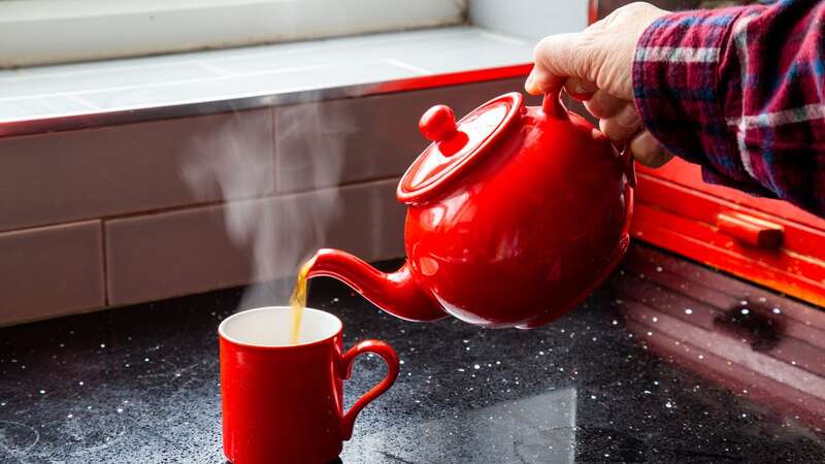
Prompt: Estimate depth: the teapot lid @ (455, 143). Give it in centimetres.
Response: It's 107.4 cm away.

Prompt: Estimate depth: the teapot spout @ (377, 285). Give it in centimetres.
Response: It's 112.8 cm away.

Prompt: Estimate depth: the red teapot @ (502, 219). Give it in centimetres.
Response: It's 104.7 cm away.

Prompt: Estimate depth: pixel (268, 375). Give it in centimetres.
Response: It's 112.9 cm away.

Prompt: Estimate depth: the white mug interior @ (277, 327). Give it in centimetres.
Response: It's 120.5 cm away.

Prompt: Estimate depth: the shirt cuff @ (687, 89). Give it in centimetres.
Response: It's 98.8 cm away.

